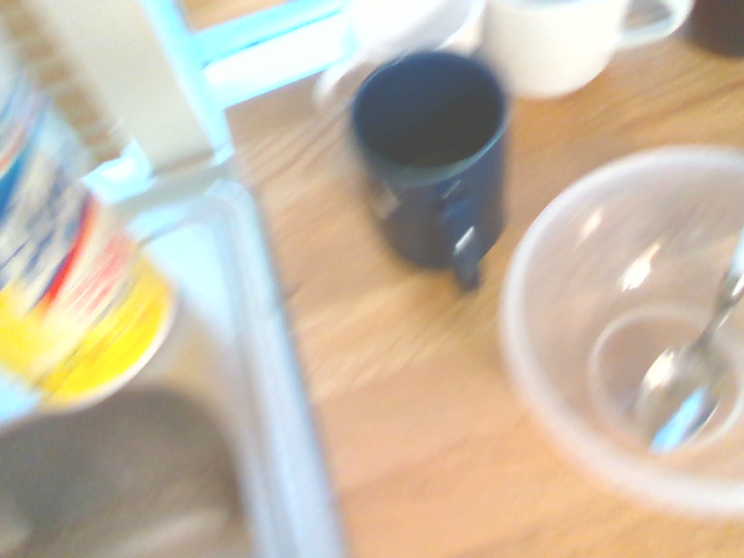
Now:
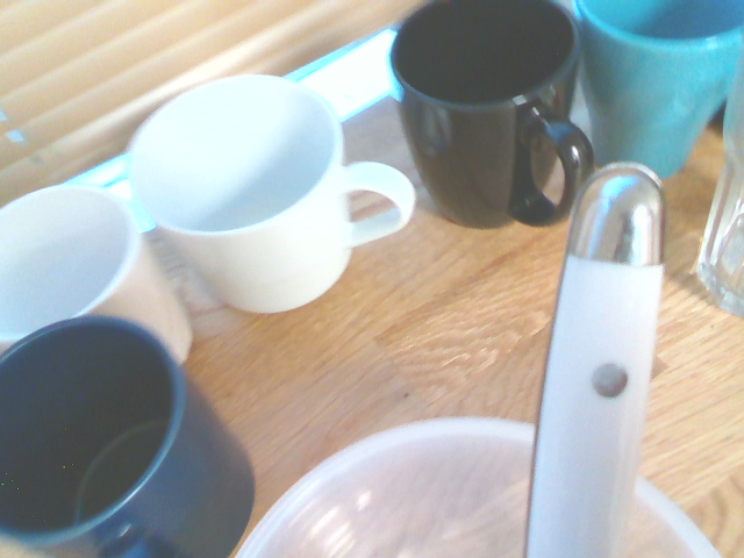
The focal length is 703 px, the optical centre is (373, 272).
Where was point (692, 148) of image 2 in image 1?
out of view
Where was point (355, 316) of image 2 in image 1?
[603, 109]
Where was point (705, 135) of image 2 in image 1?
out of view
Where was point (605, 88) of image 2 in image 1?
out of view
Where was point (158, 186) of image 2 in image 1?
out of view
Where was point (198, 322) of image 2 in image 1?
hidden
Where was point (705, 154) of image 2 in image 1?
out of view
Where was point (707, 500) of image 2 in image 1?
out of view
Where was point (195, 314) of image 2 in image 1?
hidden
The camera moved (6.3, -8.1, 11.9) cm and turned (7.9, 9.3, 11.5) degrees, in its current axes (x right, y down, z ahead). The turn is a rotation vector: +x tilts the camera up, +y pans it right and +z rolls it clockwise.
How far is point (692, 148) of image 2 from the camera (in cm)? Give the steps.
Same point in image 1: out of view, so can't triangulate
Depth ≈ 37.4 cm
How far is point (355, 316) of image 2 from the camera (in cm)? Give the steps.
Same point in image 1: (603, 109)
Lens distortion: small
Corrected for the turn = (603, 109) rotated by (-7.9, -9.3, -11.5) degrees = (454, 183)
Shift in y = 183 − 316 = -133 px
Pixels from centre = 183 − 272 = -89 px
Depth = (focal length × move down − pixels from centre × move ahead) / shift = (703 × (-8.1) − (-89) × 11.9) / (-133) = (-5694.3 − (-1059.1)) / (-133) = -4635.2 / (-133) = 34.9 cm
